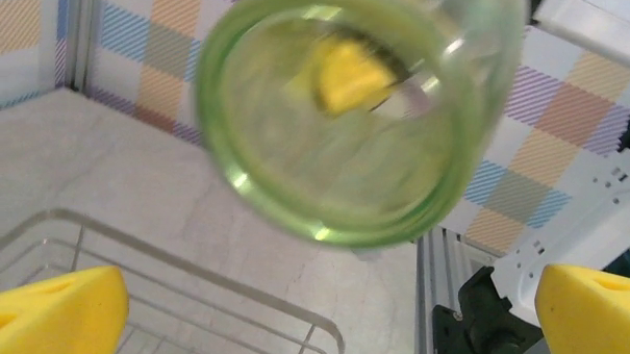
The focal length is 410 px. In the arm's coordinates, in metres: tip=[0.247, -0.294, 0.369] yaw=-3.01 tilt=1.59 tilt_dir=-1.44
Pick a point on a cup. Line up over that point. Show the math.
Cup: pixel (359, 70)
Spot straight below the gripper: (330, 288)
Error right in the picture ~ -0.011 m (measured in the arm's xy plane; from this camera angle, the point appears right of the landing spot)
Error up in the picture ~ 0.004 m
Picture right, in the arm's axes = (cos(yaw), sin(yaw)) = (cos(-3.01), sin(-3.01)) = (-0.991, -0.131)
Picture up, in the arm's axes = (-sin(yaw), cos(yaw)) = (0.131, -0.991)
Move = error right * picture right + error up * picture up = -0.011 * (-0.991, -0.131) + 0.004 * (0.131, -0.991) = (0.011, -0.003) m
Target = tip + move = (0.247, -0.294) + (0.011, -0.003) = (0.258, -0.297) m
Length of the move = sqrt(0.011**2 + (-0.003)**2) = 0.011 m
Lined up before moving (within 0.02 m)? 0.011 < 0.02, so yes
